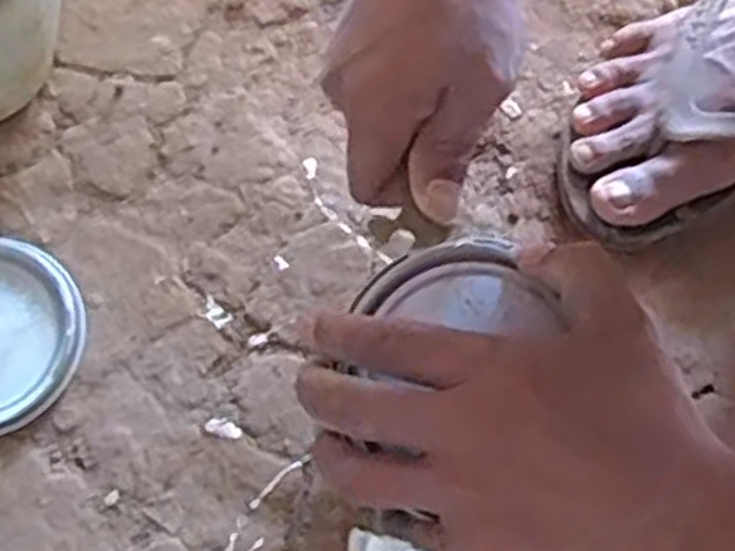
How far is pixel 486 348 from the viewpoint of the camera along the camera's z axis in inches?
12.71

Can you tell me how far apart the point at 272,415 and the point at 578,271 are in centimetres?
20.2

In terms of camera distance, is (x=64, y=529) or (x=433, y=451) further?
(x=64, y=529)

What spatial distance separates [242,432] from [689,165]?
0.267 metres

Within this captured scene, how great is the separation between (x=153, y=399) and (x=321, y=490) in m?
0.098

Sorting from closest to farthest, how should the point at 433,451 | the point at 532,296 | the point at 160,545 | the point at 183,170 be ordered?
the point at 433,451
the point at 532,296
the point at 160,545
the point at 183,170

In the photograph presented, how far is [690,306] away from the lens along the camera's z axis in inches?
19.38

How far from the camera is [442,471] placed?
31.9 centimetres

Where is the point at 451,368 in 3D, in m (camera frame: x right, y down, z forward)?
(0.029, 0.032, 0.323)

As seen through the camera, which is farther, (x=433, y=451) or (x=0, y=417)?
(x=0, y=417)

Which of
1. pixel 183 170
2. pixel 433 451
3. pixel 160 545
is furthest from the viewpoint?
pixel 183 170

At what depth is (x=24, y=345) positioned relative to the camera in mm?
492

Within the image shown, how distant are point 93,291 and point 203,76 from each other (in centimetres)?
13.7

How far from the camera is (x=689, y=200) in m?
0.496

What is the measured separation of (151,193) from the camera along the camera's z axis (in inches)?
20.47

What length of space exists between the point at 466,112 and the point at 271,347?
18.4 centimetres

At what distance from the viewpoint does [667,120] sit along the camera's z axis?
1.617ft

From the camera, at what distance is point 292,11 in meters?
0.555

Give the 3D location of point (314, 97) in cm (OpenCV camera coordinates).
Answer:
(-3.0, -10.2, 54.2)

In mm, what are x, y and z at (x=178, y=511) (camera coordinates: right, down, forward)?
(-93, 117, 474)

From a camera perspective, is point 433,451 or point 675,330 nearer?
point 433,451

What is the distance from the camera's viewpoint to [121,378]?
0.492 metres

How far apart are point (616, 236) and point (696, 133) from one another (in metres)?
0.067
